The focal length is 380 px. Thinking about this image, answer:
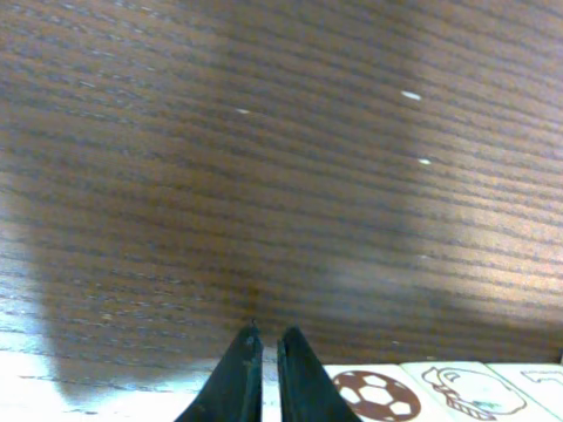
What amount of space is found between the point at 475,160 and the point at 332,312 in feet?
0.191

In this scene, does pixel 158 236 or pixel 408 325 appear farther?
pixel 408 325

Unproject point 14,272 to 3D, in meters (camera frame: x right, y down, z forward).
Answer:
(-0.059, 0.014, 0.082)

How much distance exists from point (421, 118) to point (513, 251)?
0.051m

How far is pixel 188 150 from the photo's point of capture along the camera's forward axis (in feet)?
0.288

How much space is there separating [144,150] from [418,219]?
0.073 m

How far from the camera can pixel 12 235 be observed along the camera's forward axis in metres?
0.081

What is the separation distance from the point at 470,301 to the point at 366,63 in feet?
0.248

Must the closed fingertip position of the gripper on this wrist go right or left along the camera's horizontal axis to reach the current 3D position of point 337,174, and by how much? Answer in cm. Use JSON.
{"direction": "right", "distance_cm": 1.8}

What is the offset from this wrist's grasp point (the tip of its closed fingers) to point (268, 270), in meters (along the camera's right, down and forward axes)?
(0.000, -0.019, 0.002)

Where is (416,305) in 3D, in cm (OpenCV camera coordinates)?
(3.9, 2.7, 11.0)

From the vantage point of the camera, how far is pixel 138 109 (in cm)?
8.4

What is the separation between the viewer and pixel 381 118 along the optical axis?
0.099 metres

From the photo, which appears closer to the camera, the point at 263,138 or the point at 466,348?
the point at 263,138

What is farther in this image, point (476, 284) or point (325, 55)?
point (476, 284)

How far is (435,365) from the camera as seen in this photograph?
113mm

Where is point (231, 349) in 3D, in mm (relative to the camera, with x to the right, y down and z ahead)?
(-10, 29, 78)

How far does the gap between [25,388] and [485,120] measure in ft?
0.445

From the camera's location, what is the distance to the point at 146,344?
92mm

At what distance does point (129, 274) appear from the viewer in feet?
0.291

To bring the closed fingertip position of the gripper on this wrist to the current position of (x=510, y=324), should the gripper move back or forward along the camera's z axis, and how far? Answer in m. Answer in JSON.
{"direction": "forward", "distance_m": 0.025}

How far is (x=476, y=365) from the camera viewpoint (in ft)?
0.384

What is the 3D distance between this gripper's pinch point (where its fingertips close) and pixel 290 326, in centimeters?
0.9

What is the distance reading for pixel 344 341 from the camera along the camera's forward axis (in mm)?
106
